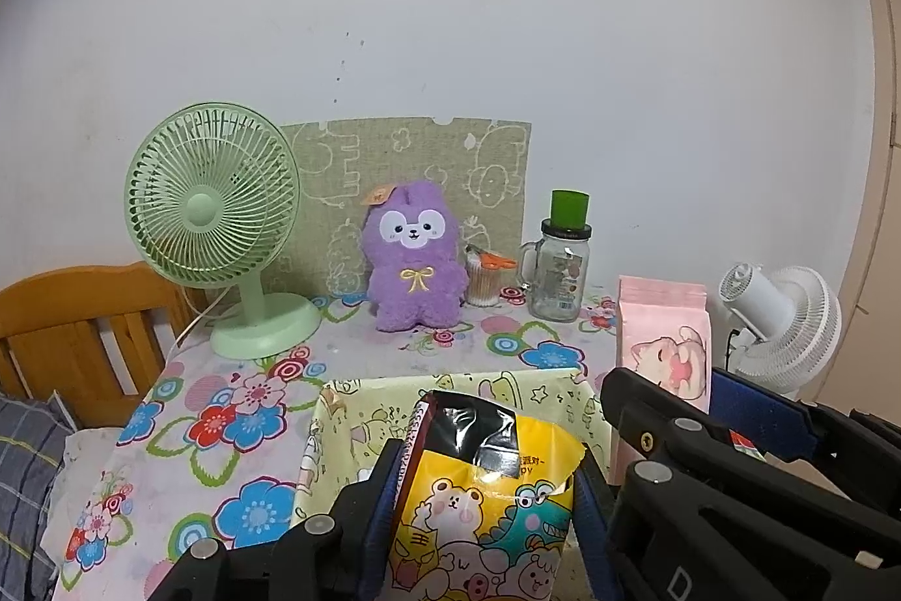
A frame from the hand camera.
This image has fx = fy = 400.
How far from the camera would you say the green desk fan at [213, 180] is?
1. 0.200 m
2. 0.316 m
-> 2. 0.316 m
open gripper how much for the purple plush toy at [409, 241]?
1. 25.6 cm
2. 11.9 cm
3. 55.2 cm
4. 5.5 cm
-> 2. 11.9 cm
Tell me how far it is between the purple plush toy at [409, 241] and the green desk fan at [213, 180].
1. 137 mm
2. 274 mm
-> 2. 274 mm
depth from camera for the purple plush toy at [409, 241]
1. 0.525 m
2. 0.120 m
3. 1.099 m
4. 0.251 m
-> 1. 0.525 m
